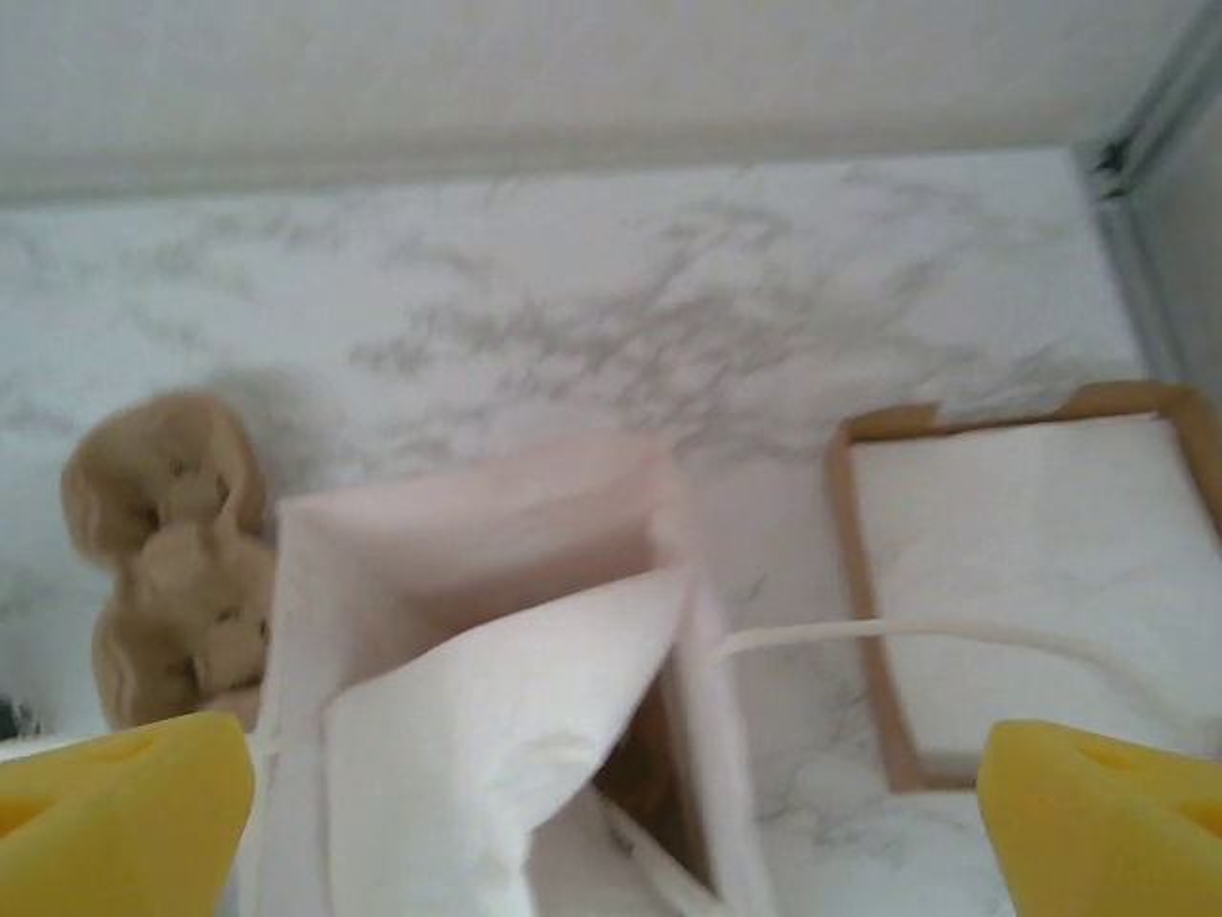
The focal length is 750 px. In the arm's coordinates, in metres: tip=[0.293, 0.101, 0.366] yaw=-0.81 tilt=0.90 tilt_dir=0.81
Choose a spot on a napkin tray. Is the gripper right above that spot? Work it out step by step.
Napkin tray: pixel (860, 612)
Where the gripper would land: (660, 822)
Gap right in the image ≈ 0.117 m
Gap up in the image ≈ 0.111 m
Image right, in the arm's axes = (cos(yaw), sin(yaw)) = (cos(-0.81), sin(-0.81)) = (0.689, -0.724)
Image up, in the arm's axes = (-sin(yaw), cos(yaw)) = (0.724, 0.689)
Move = gap right × image right + gap up × image up = 0.117 × (0.689, -0.724) + 0.111 × (0.724, 0.689) = (0.161, -0.008) m
Target = tip + move = (0.293, 0.101) + (0.161, -0.008) = (0.454, 0.093) m
Distance to move = √(0.161² + (-0.008)²) = 0.161 m
Lined up (within 0.02 m)? 0.161 ≥ 0.02, so no
